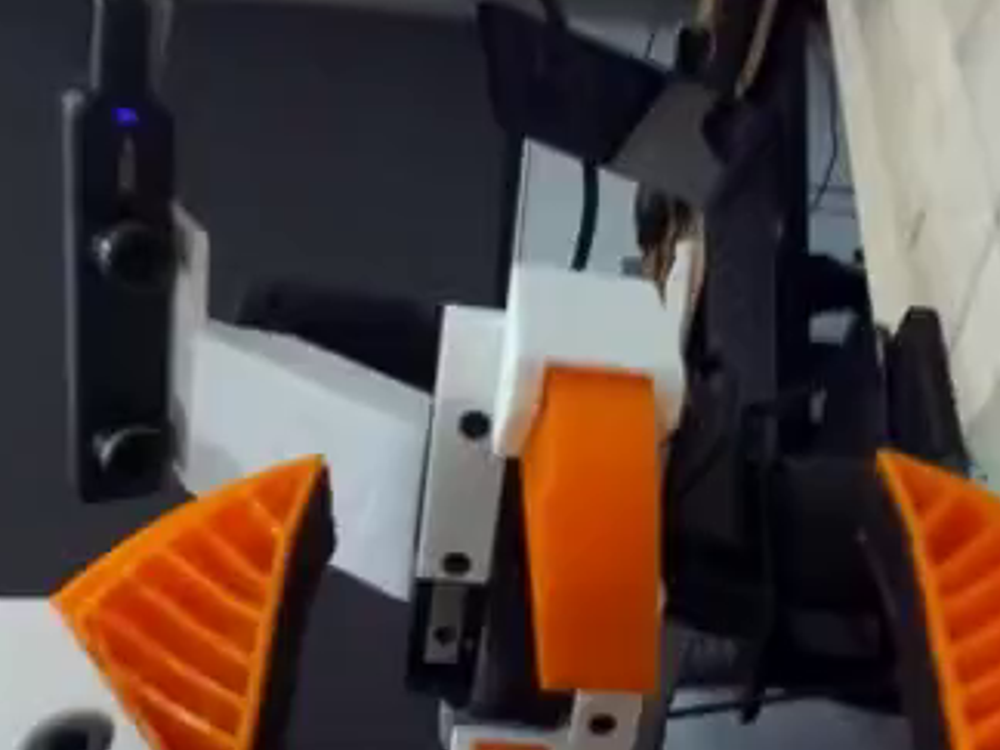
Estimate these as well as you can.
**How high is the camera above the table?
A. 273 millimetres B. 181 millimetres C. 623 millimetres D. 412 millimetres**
B. 181 millimetres

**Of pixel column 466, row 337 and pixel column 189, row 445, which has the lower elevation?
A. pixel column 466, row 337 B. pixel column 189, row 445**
A. pixel column 466, row 337

